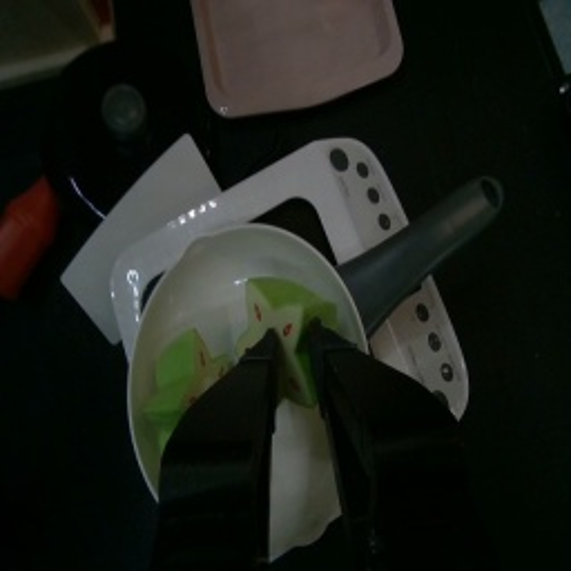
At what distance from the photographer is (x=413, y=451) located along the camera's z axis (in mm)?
71

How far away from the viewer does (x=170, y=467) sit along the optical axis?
0.230 ft

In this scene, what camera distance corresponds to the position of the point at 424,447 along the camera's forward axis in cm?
7.2

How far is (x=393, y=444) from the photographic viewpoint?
2.82 inches

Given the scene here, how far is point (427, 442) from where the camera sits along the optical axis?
0.07 metres

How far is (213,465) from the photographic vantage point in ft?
0.23

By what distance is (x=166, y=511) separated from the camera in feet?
0.23

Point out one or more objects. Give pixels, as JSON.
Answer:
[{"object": "white pan", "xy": [184, 291]}, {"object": "starfruit", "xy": [242, 340]}]
